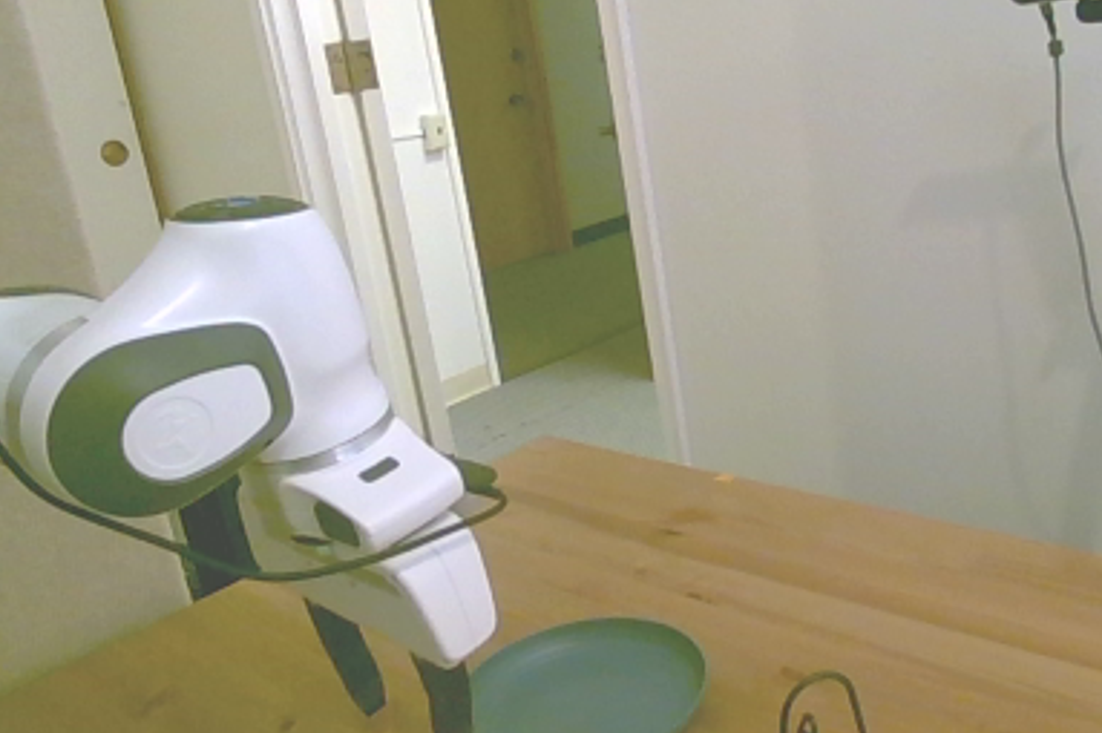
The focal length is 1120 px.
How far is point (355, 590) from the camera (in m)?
0.64
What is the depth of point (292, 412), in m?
0.56
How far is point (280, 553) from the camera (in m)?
0.69
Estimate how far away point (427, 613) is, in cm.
58.7
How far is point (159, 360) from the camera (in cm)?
51.0
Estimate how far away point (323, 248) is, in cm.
58.4
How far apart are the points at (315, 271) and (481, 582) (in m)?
0.19
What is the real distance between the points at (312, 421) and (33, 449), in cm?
12.6
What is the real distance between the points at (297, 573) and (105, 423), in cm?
21.8
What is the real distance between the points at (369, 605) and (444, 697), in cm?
7.2
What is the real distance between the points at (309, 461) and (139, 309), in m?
0.12
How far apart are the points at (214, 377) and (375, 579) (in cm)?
15.9
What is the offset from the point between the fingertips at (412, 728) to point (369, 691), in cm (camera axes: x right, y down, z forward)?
-3.3, -1.7, 1.9
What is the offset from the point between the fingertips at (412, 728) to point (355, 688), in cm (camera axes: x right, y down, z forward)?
-4.0, -2.2, 1.0
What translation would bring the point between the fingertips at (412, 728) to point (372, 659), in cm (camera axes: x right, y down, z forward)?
-3.1, -3.8, 1.8
